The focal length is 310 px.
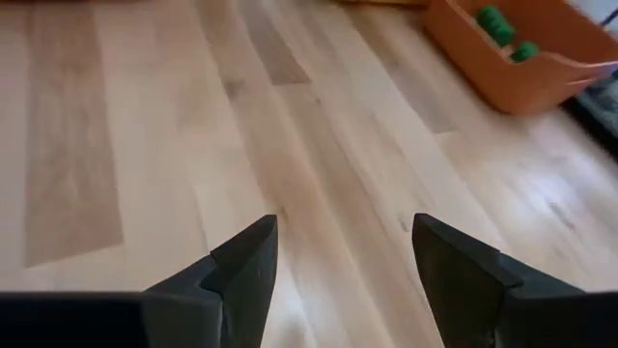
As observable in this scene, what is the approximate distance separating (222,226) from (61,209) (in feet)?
0.30

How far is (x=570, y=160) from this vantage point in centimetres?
33.2

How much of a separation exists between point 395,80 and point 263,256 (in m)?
0.29

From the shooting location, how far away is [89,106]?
224 mm

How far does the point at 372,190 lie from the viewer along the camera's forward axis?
24.5 cm

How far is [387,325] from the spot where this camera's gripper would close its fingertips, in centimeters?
11.5

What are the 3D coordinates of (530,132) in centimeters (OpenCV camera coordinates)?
(23.8, -4.7, 34.2)

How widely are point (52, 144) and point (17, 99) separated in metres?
0.05

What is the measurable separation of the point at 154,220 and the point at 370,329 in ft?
0.48

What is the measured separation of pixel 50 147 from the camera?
7.89 inches

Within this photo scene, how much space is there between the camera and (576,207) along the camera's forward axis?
294 millimetres

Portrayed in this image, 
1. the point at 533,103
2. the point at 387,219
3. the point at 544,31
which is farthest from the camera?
the point at 544,31

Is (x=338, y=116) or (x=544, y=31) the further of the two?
(x=544, y=31)

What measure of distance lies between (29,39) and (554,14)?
0.55m

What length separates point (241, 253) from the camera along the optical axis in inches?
3.00

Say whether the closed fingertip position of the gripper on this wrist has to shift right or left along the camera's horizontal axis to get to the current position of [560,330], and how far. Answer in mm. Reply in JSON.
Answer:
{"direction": "right", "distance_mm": 26}

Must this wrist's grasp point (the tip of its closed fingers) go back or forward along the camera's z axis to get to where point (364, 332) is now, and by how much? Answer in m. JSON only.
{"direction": "forward", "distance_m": 0.076}

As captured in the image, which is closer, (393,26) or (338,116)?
(338,116)

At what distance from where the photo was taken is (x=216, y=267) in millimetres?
70

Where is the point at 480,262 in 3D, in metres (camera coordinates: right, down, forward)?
(0.037, 0.019, 0.069)

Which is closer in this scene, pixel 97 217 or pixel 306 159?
pixel 97 217

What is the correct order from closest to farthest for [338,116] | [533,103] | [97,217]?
[97,217] → [338,116] → [533,103]

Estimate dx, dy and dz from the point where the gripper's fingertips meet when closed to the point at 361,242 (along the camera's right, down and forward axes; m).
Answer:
(0.022, 0.028, 0.109)

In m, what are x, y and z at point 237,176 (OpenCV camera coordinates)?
(-0.056, 0.001, 0.223)

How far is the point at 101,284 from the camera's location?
16.6 cm

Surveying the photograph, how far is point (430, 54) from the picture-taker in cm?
38.1
